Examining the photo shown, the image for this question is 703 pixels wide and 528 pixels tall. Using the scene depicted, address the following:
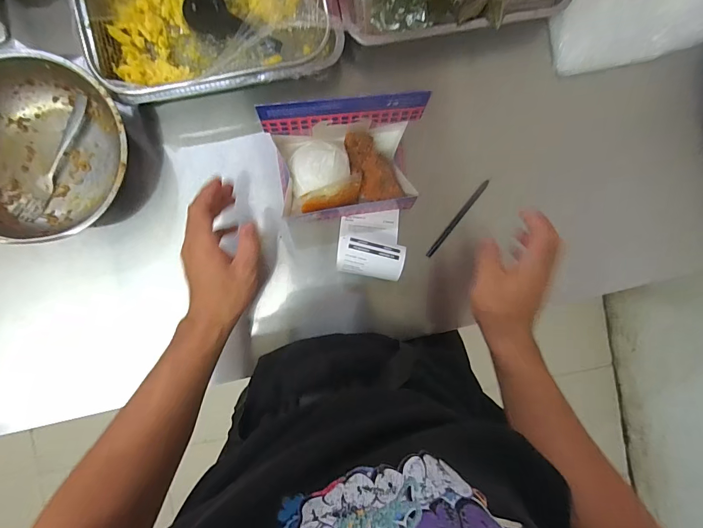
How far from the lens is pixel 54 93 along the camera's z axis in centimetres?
49.9

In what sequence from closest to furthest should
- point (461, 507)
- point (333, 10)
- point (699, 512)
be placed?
point (461, 507) < point (333, 10) < point (699, 512)

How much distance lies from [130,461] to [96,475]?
25mm

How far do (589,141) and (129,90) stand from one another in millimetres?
658

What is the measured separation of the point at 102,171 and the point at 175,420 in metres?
0.355

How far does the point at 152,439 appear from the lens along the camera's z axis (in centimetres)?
34.9

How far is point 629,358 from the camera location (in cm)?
120.6

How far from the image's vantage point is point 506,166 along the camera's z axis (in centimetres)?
60.4

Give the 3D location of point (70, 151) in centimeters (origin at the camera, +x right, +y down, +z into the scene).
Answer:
(-37.5, -15.0, 51.6)

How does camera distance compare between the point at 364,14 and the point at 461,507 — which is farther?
the point at 364,14

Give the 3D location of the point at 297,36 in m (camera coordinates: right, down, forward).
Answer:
(-0.072, -0.304, 0.517)

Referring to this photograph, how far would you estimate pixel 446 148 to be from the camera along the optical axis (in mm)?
612

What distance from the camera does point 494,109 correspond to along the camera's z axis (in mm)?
586

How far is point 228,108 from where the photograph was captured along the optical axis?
1.874ft

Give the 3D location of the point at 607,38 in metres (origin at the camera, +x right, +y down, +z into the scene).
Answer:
(0.345, -0.304, 0.522)

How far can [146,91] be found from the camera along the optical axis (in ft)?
1.530

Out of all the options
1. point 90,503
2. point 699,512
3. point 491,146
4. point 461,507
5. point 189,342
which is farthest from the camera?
point 699,512

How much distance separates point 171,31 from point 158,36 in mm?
18

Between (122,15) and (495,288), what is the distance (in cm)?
57.6

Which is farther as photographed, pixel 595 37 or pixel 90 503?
pixel 595 37

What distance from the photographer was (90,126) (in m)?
0.515

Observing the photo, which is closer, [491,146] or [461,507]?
[461,507]

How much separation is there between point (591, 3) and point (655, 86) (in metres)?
0.174
